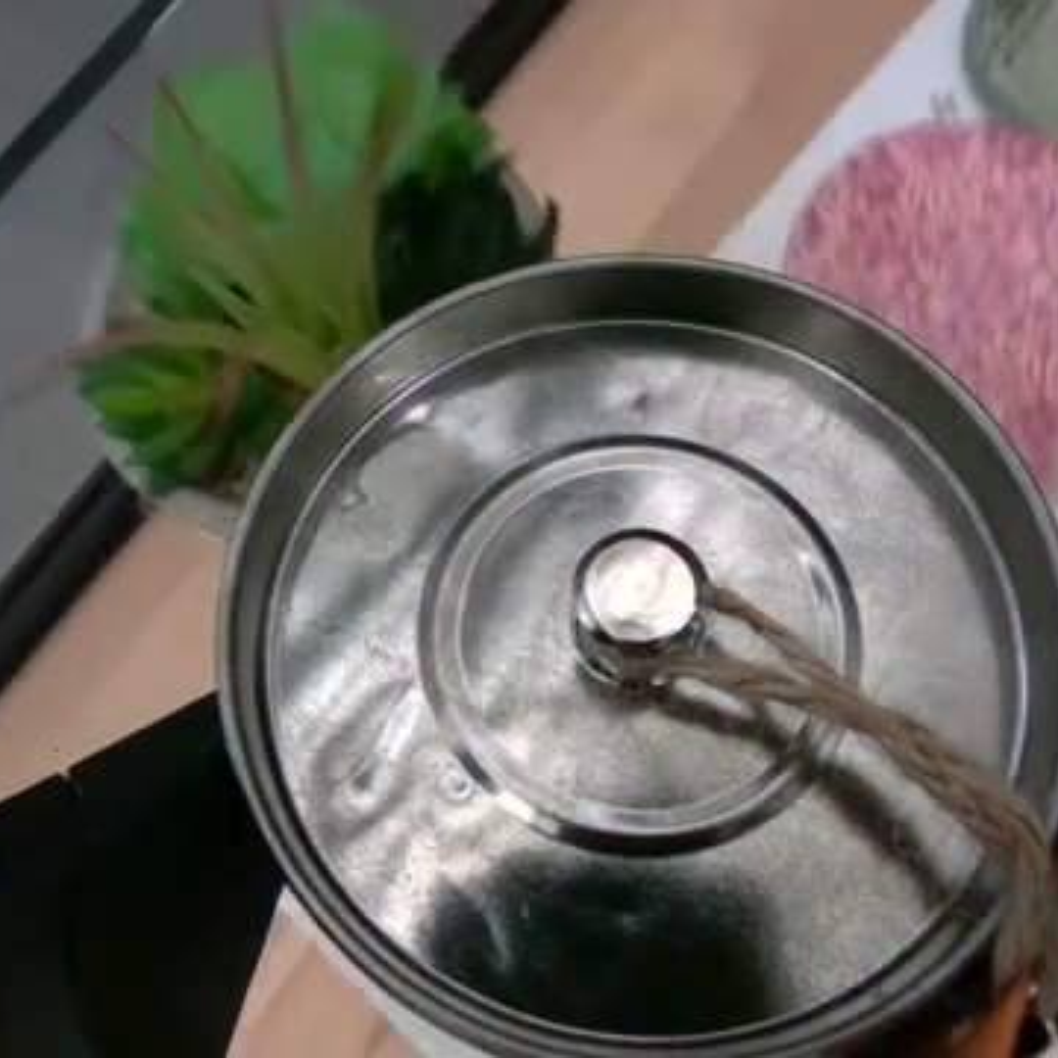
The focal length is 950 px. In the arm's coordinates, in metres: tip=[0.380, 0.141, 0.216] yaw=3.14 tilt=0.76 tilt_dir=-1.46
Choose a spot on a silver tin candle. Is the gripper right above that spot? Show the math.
Silver tin candle: at (656, 639)
Going straight down, the gripper lands at: (625, 704)
Gap right in the picture ~ 0.003 m
Gap up in the picture ~ -0.002 m
Picture right, in the arm's axes = (cos(yaw), sin(yaw)) = (cos(3.14), sin(3.14)) = (-1.000, 0.002)
Picture up, in the arm's axes = (-sin(yaw), cos(yaw)) = (-0.002, -1.000)
Move = gap right * picture right + gap up * picture up = 0.003 * (-1.000, 0.002) + (-0.002) * (-0.002, -1.000) = (-0.003, 0.002) m
New position = tip + move = (0.380, 0.141) + (-0.003, 0.002) = (0.377, 0.143) m
Distance to move = sqrt((-0.003)**2 + 0.002**2) = 0.004 m
Lined up (within 0.02 m)? 0.004 < 0.02, so yes
